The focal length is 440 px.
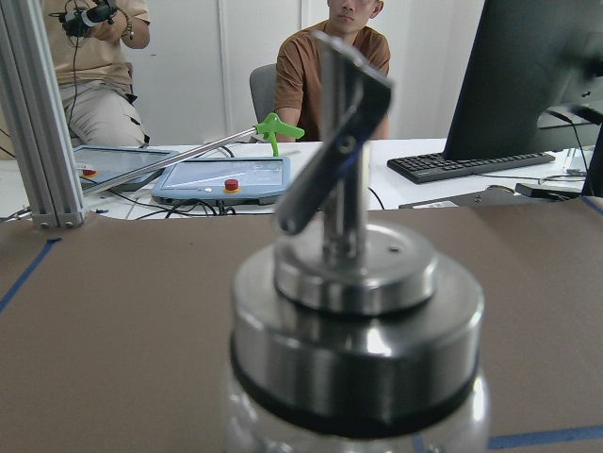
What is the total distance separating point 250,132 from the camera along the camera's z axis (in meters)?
1.133

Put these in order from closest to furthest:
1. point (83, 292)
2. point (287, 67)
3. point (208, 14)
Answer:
point (83, 292) < point (287, 67) < point (208, 14)

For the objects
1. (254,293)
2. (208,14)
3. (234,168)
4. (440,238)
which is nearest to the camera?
(254,293)

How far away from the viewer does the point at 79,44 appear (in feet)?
4.845

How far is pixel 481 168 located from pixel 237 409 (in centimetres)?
105.2

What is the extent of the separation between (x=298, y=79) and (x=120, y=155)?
67.2cm

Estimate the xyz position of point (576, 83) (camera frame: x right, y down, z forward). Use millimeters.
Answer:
(483, -249, 766)

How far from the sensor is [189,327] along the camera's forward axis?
43.8 cm

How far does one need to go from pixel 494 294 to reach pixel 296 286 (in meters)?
0.384

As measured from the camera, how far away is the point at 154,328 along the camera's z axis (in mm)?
436

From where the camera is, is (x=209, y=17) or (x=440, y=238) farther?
(x=209, y=17)

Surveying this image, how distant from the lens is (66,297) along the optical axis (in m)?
0.477

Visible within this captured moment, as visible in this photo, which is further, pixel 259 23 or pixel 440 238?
pixel 259 23

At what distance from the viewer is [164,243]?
1.914ft

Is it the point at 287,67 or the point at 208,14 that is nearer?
the point at 287,67

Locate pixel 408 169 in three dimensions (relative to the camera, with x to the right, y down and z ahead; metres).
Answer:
(0.262, -0.138, 1.080)

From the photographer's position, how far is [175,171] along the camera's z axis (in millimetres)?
1022

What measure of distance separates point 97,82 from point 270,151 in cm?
75.8

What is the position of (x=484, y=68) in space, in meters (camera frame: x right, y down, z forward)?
(0.287, -0.247, 0.687)

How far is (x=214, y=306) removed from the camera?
1.537 feet

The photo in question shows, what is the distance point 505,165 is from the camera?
3.706ft

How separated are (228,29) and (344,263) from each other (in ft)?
7.825

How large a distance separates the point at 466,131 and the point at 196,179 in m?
0.572
